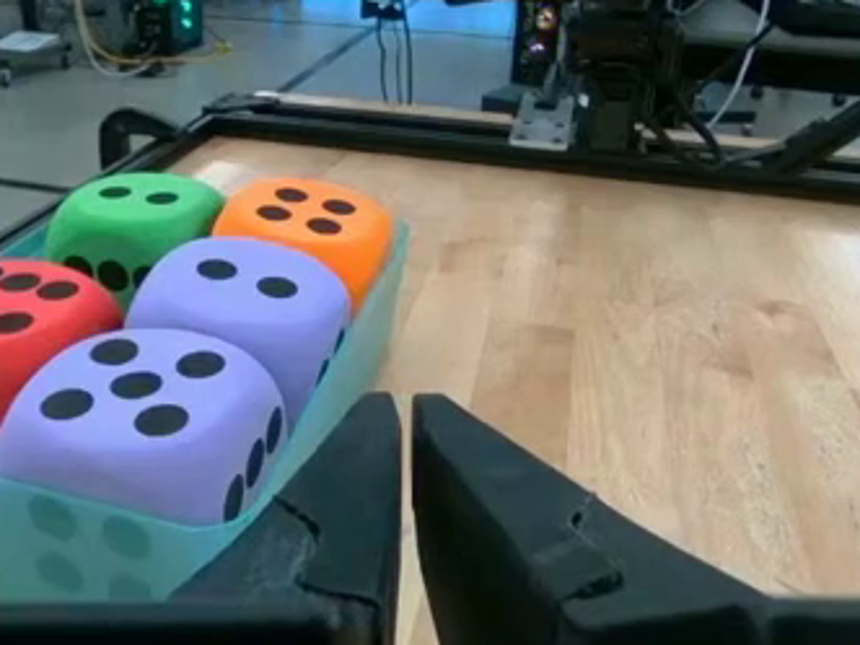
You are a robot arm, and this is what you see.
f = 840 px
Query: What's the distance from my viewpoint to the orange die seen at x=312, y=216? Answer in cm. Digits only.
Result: 40.7
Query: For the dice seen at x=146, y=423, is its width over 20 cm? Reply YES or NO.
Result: NO
